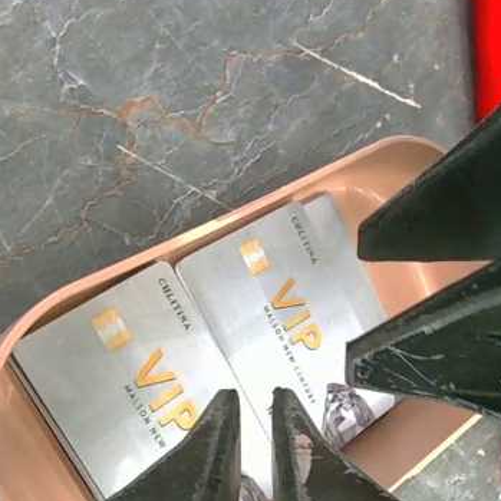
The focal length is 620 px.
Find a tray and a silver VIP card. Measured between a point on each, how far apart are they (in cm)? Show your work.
Tray: at (26, 468), depth ≈ 17.1 cm
Silver VIP card: at (124, 371), depth ≈ 18.5 cm
Difference across the image ≈ 3.5 cm
Depth difference = 18.5 - 17.1 = 1.4 cm
Total distance = √(difference across the image² + depth difference²) = √(3.5² + 1.4²) = 3.8 cm
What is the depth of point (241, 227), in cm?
21.5
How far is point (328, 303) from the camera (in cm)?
22.7
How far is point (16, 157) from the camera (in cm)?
18.8
